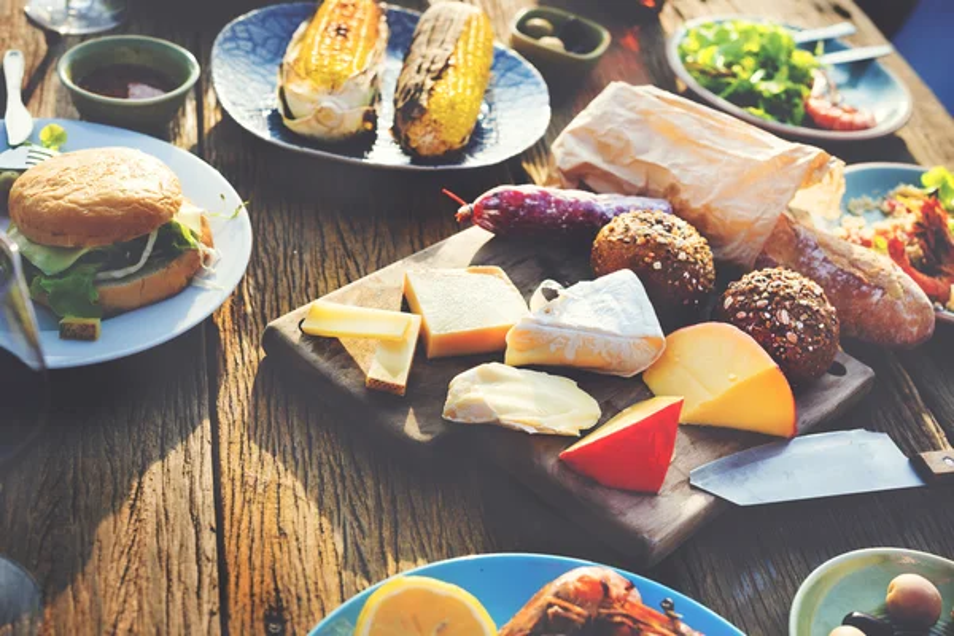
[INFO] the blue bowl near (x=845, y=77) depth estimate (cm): 135.0
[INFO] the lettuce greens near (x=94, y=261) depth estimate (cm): 88.8
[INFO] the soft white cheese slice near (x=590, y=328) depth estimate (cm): 90.2
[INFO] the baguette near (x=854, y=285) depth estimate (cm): 101.6
